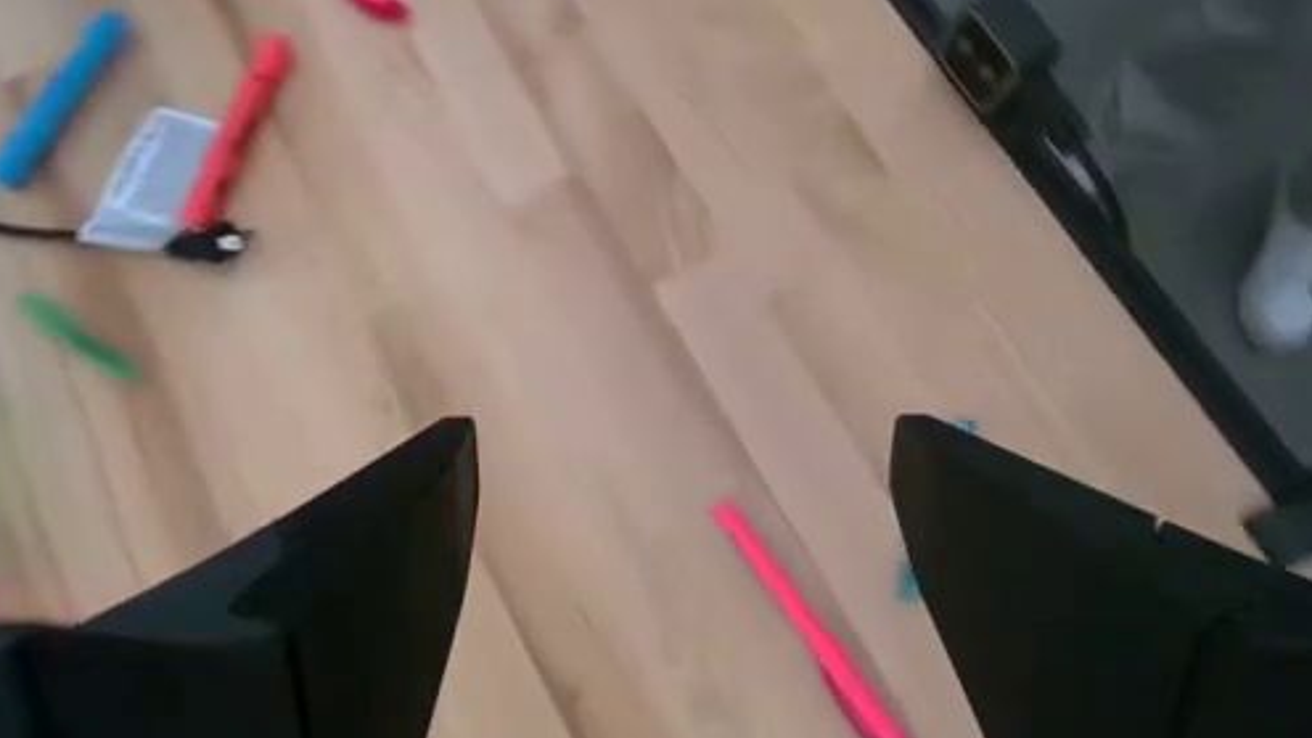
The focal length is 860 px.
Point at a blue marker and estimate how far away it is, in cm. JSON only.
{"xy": [35, 133], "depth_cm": 49.3}
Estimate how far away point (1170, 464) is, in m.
0.40
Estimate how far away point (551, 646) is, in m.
0.41
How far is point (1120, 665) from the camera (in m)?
0.07
